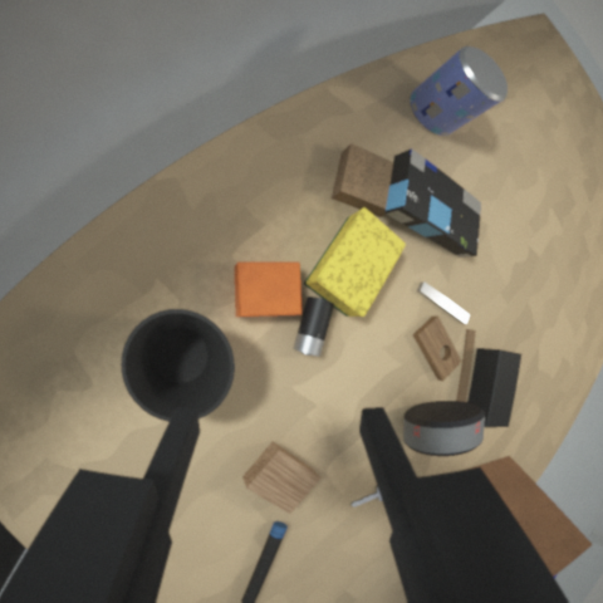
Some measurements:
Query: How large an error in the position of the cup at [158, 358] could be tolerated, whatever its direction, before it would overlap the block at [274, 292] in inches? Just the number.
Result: 1.1
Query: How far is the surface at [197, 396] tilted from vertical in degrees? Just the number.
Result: 9
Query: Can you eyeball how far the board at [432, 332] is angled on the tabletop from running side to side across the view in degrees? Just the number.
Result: 54
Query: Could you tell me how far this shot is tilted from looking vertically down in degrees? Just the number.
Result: 18
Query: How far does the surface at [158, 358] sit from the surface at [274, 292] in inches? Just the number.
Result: 4.6
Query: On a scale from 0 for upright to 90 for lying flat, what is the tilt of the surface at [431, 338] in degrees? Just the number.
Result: 90
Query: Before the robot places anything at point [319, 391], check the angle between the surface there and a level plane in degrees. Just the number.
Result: 0
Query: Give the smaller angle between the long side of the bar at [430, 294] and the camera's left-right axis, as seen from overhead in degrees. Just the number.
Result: 28
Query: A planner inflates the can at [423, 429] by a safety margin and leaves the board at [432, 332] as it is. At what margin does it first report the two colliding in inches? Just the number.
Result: 0.9
